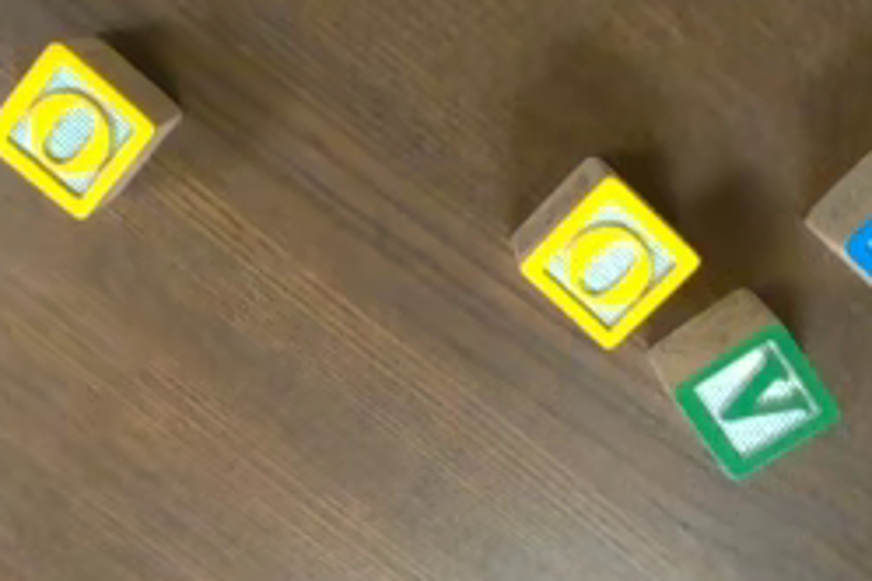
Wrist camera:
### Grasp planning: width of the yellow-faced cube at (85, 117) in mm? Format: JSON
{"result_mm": 33}

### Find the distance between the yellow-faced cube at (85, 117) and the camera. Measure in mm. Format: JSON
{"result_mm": 261}

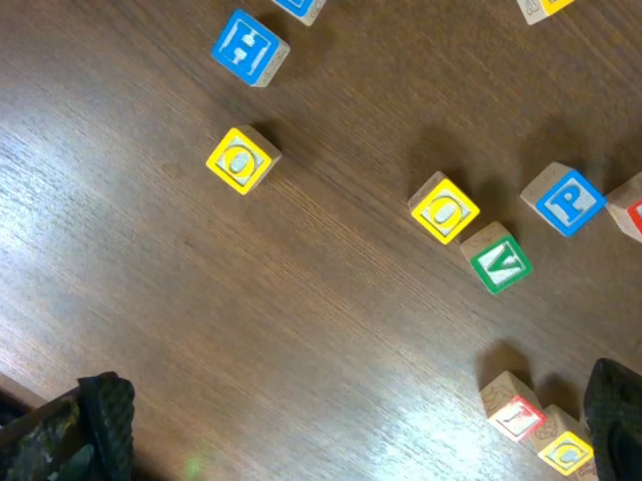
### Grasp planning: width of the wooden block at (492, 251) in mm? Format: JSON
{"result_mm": 29}

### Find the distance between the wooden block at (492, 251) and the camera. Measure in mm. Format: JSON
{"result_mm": 266}

